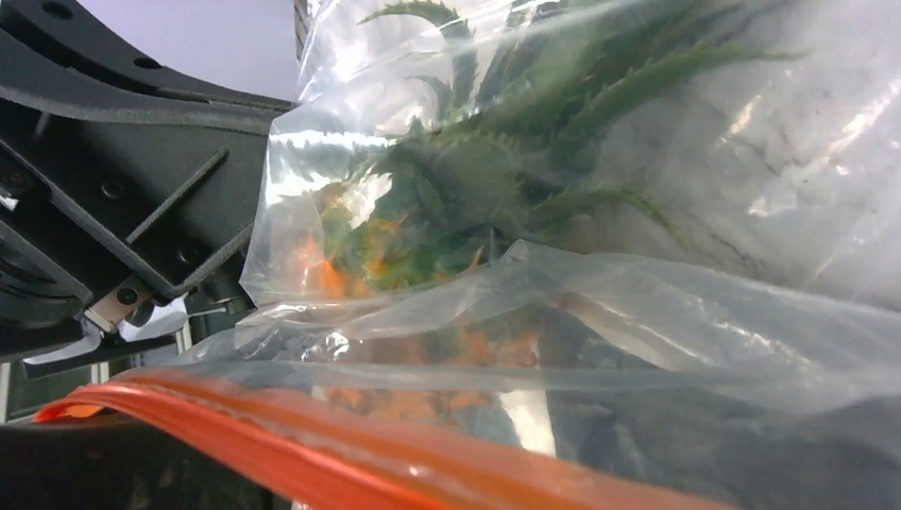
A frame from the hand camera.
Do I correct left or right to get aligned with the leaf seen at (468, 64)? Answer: Right
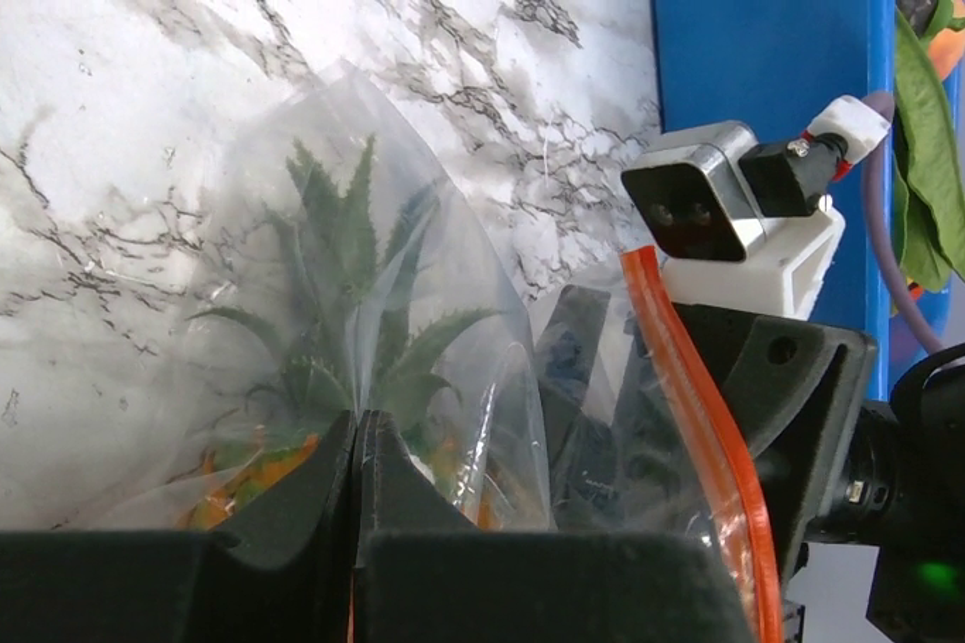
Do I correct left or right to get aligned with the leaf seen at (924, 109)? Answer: Right
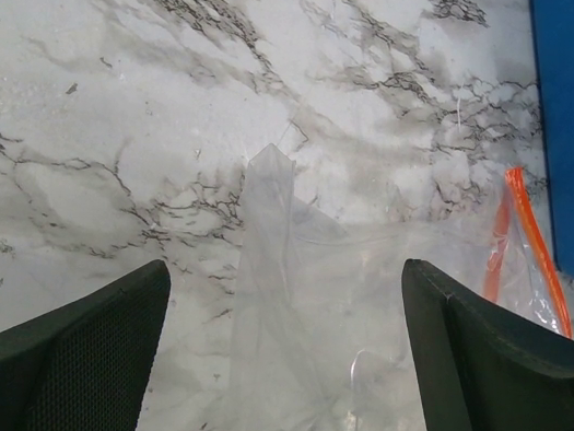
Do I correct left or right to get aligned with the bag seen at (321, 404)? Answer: Right
